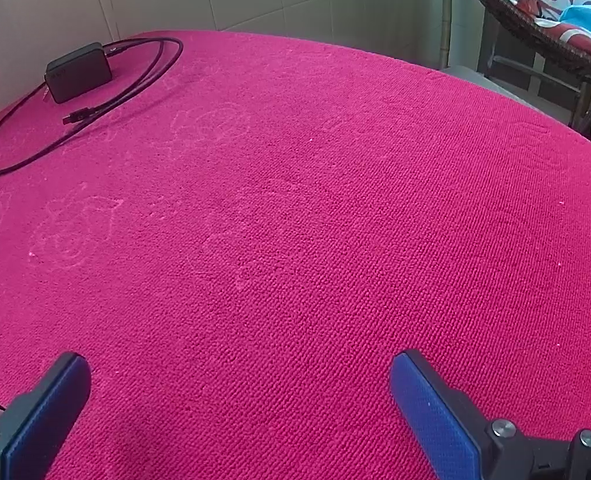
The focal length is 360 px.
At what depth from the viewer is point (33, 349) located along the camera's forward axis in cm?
12.4

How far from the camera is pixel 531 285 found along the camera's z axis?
0.135m

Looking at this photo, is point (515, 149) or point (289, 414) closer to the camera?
point (289, 414)

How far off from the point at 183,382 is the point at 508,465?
0.107 metres

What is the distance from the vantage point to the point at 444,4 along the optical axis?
139.0 cm

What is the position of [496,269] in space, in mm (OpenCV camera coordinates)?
(90, 12, 141)

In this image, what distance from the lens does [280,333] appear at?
12.9cm

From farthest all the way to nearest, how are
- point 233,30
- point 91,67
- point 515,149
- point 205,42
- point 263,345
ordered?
point 233,30, point 205,42, point 91,67, point 515,149, point 263,345

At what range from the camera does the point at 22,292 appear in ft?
0.474

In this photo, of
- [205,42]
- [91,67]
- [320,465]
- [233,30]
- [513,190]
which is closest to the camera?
[320,465]

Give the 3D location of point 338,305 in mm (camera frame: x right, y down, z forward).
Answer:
(17, 25, 136)

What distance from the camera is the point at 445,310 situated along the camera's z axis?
0.131m

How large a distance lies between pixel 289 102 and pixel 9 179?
0.227m

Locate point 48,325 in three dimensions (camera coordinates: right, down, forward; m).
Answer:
(-0.112, 0.040, 0.133)

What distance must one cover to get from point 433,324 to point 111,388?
126 millimetres

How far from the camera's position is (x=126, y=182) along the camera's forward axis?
19.4cm

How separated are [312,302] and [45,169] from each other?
0.220 meters

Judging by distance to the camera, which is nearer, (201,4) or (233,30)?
(201,4)

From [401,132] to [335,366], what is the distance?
0.149 metres

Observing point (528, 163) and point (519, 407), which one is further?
point (528, 163)

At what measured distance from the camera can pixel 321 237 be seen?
0.158m

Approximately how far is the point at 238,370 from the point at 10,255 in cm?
15.7

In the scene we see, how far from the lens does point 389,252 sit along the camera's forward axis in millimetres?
151
